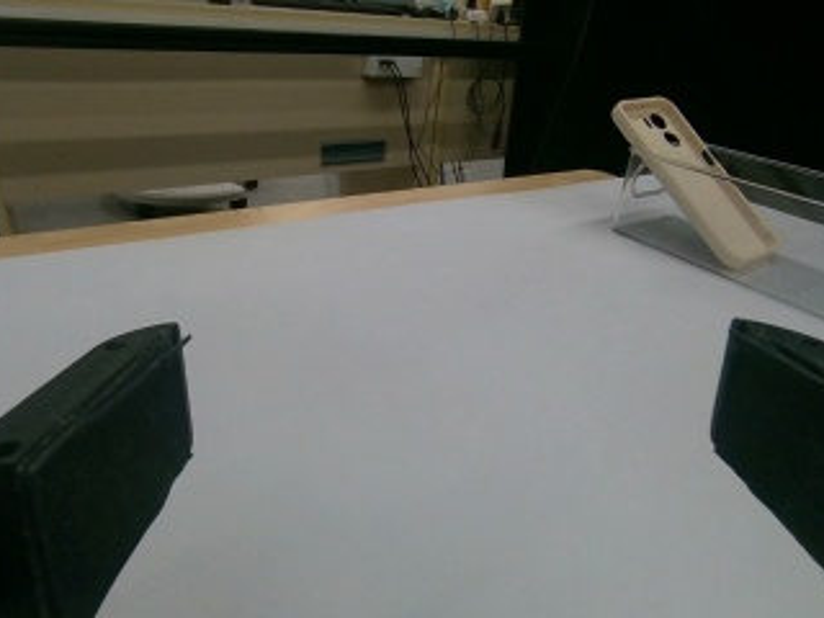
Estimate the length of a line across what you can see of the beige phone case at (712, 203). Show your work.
Actual span ≈ 17.2 cm
Edge pixels: (634, 101), (756, 260)
Apparent span = √((756 − 634)² + (260 − 101)²) = 200 px
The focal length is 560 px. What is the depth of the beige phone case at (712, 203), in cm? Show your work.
Distance = focal length × actual span / apparent span = 560 × 17.2 / 200 = 48.2 cm
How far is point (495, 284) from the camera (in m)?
0.384
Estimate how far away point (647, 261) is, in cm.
44.2
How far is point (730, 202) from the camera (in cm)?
44.3
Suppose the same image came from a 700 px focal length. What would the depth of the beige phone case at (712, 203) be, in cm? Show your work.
Distance = focal length × actual span / apparent span = 700 × 17.2 / 200 = 60.2 cm
